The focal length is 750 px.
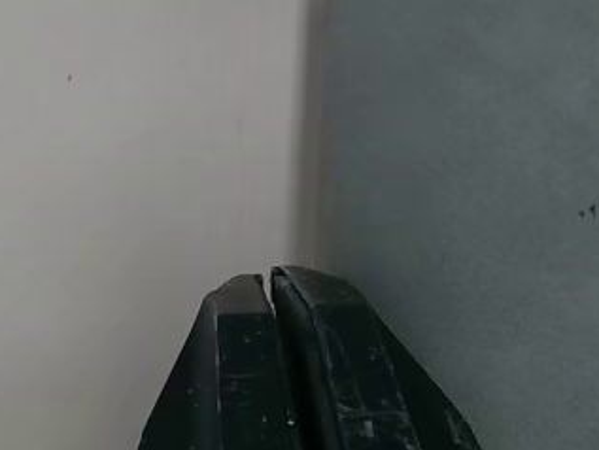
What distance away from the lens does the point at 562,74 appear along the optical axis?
10.5cm

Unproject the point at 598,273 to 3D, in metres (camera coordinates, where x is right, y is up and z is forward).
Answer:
(0.035, -0.006, 0.094)

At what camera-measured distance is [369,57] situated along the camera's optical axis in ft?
0.390

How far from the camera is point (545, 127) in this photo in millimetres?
103

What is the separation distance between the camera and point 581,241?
3.77 inches

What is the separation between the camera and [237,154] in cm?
14.2

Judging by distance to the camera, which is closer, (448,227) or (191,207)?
(448,227)

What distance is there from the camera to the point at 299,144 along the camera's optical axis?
0.139m

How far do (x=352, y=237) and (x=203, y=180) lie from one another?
0.138 ft

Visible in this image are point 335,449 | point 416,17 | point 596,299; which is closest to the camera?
point 335,449

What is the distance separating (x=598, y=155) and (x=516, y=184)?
0.010 meters

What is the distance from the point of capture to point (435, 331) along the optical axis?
0.099 metres

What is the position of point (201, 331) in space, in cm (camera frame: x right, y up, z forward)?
(-1.1, -1.2, 8.2)

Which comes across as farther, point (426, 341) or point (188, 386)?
point (426, 341)

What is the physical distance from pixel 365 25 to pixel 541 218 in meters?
0.043

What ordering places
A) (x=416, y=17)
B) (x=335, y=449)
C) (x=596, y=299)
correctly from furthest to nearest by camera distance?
(x=416, y=17) → (x=596, y=299) → (x=335, y=449)

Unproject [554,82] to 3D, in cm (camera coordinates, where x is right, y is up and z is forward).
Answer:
(3.4, 1.9, 10.5)

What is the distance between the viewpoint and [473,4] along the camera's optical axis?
0.114 m

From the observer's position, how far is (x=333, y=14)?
0.415ft

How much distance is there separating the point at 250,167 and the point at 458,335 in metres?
0.057

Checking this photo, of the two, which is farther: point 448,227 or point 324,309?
point 448,227

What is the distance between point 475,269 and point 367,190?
0.067ft
